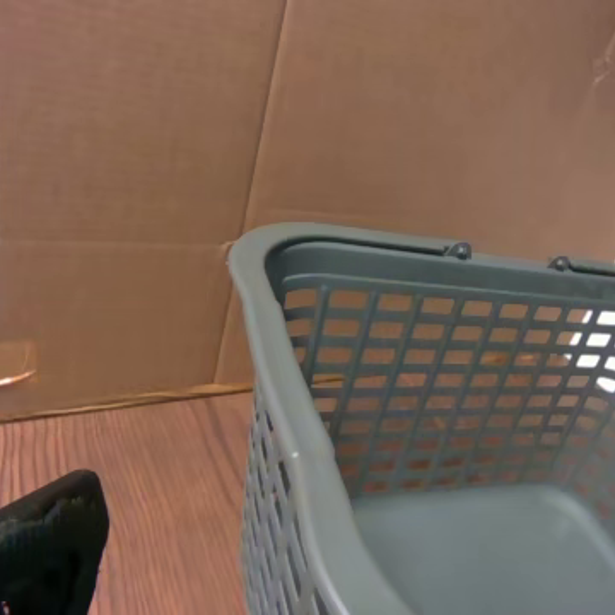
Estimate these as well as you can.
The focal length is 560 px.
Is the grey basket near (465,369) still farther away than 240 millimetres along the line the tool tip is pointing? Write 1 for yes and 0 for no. 1
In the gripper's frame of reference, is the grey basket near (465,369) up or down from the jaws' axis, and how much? You'd move 169 millimetres down.
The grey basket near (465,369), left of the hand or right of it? My answer: right.
